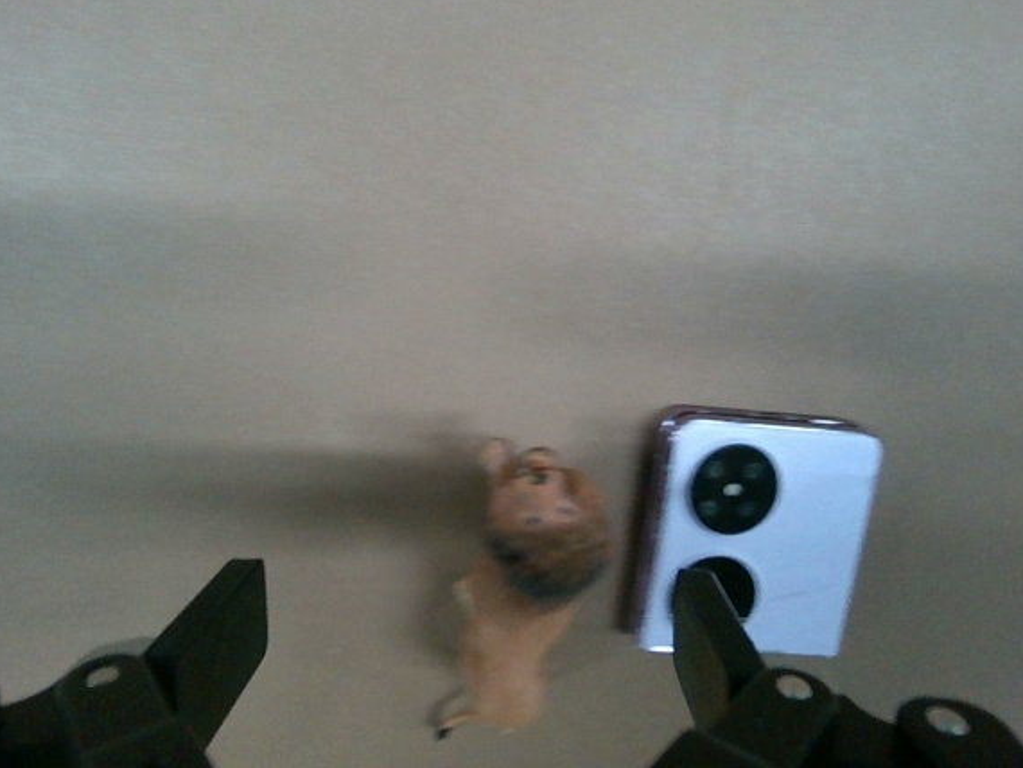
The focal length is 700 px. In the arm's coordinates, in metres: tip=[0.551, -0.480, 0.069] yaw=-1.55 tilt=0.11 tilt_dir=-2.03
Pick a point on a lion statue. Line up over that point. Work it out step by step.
Lion statue: pixel (523, 580)
Where the gripper would land: (463, 500)
Offset right in the picture ≈ 0.013 m
Offset up in the picture ≈ 0.003 m
Picture right, in the arm's axes = (cos(yaw), sin(yaw)) = (cos(-1.55), sin(-1.55)) = (0.021, -1.000)
Picture up, in the arm's axes = (-sin(yaw), cos(yaw)) = (1.000, 0.021)
Move = offset right * picture right + offset up * picture up = 0.013 * (0.021, -1.000) + 0.003 * (1.000, 0.021) = (0.003, -0.013) m
Target = tip + move = (0.551, -0.480) + (0.003, -0.013) = (0.554, -0.493) m
Length of the move = sqrt(0.003^2 + (-0.013)^2) = 0.013 m
Lined up to begin with (within 0.02 m)? 0.013 < 0.02, so yes
